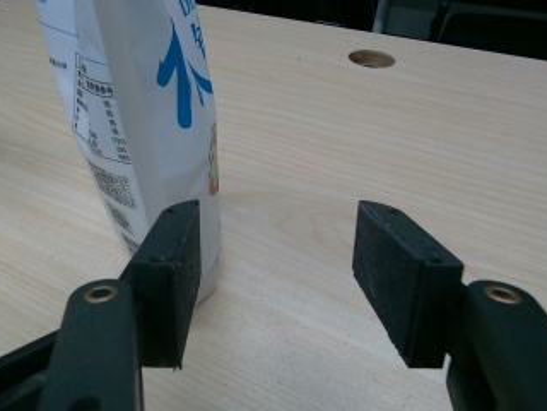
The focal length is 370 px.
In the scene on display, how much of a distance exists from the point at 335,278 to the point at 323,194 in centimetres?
6.4

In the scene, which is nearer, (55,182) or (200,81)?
(200,81)

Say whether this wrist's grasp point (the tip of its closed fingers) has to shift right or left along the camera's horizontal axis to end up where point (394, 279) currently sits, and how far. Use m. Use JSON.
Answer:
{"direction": "right", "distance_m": 0.025}

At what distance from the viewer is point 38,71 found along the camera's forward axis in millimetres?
353

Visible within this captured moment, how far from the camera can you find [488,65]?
1.326 feet

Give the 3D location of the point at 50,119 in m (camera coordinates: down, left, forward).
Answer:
(-0.071, 0.182, 0.290)

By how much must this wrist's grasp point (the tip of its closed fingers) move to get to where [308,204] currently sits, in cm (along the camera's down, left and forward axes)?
(-0.7, -2.0, 11.9)

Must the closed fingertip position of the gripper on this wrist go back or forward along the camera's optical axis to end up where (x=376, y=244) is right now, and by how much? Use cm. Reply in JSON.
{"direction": "back", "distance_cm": 2.1}

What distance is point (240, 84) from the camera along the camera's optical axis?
1.139 ft

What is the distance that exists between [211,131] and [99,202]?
12.4 centimetres

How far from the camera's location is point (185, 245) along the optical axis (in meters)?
0.079

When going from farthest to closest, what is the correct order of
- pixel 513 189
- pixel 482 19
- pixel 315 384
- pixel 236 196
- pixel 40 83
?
1. pixel 482 19
2. pixel 40 83
3. pixel 513 189
4. pixel 236 196
5. pixel 315 384

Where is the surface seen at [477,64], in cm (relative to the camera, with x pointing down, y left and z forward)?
(-14.9, -21.5, 40.6)

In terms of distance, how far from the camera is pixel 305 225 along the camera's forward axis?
0.218 m

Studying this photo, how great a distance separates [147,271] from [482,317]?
0.194 feet

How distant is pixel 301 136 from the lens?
287 millimetres

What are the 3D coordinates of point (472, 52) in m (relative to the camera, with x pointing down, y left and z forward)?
(-0.172, -0.223, 0.431)

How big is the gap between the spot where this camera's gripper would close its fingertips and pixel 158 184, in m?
0.041

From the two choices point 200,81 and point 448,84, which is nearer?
point 200,81

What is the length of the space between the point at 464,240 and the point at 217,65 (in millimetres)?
279

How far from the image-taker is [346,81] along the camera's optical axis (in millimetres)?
363

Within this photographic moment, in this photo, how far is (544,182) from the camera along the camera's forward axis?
10.34 inches

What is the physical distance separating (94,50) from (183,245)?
0.055 meters

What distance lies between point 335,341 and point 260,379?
0.124 ft

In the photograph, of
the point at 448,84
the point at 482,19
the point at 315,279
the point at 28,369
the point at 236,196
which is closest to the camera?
the point at 28,369

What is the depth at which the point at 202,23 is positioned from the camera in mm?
468

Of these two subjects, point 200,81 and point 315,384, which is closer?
point 200,81
